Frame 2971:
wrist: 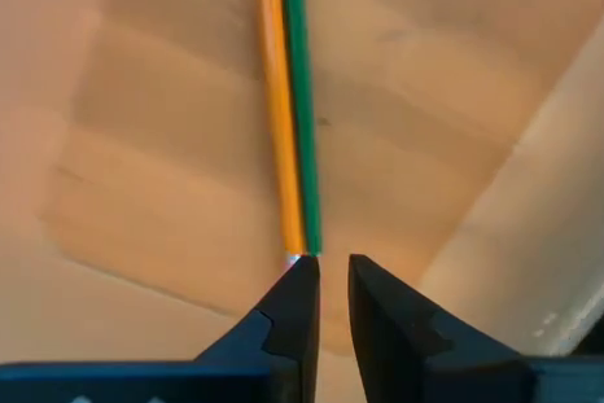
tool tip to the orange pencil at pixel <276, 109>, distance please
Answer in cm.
My estimate: 7.6 centimetres.
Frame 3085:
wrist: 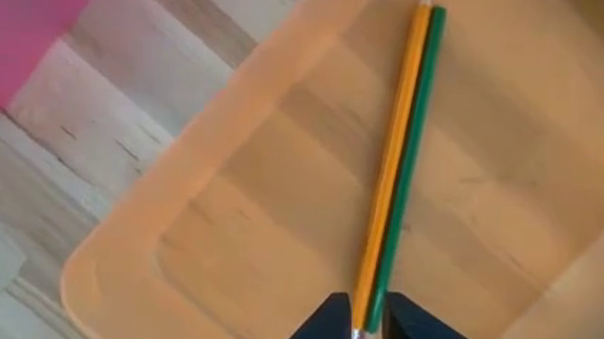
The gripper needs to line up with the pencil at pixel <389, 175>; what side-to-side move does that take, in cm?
2.0 centimetres right, more or less.
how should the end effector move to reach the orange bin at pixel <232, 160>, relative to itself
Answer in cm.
Head 5.8 centimetres left, 0.9 centimetres up and 13.3 centimetres forward.
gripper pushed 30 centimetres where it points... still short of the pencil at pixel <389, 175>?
no
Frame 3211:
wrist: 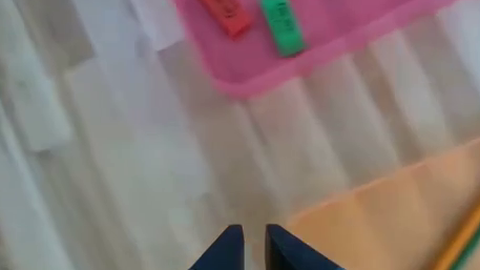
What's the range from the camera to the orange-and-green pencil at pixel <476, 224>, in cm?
About 24.9 centimetres.
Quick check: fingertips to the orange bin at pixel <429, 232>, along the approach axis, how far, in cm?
About 12.9 centimetres.
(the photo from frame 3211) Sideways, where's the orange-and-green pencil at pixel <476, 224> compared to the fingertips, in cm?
Best guess: 17.4 centimetres right.
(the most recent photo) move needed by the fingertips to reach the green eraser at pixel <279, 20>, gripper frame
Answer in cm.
That's 3.1 centimetres right, 7.9 centimetres up and 18.7 centimetres forward.
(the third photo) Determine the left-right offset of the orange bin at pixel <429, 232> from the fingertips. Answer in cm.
It comes to 14.2 centimetres right.
